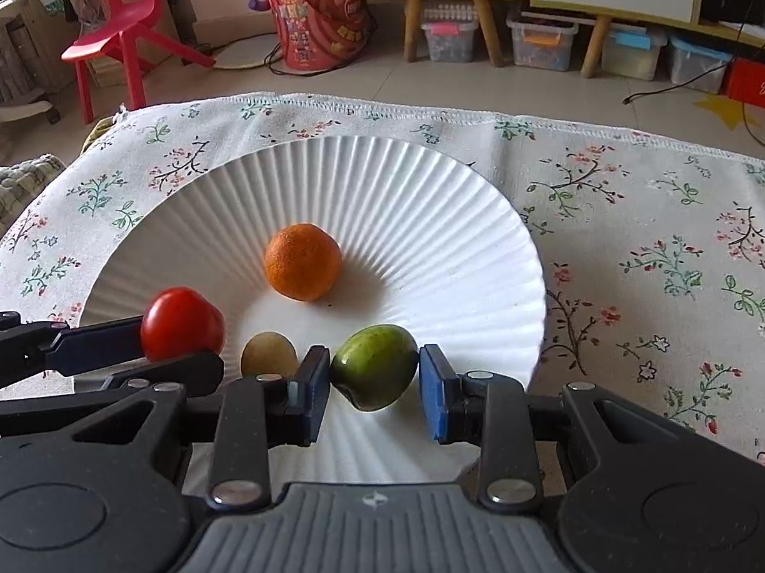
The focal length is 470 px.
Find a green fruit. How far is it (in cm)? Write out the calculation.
Position in the image: (374, 374)
Opposite edges: (344, 396), (409, 333)
Apparent size = √((409 - 344)² + (396 - 333)²) = 91 px
True size ≈ 2.8 cm
Depth = focal length × true size / apparent size = 470 × 2.8 / 91 = 14.5 cm
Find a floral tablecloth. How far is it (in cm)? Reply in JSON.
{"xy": [690, 261], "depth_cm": 21.4}
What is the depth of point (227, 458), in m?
0.064
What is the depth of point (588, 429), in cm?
7.0
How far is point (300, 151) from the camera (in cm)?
25.6
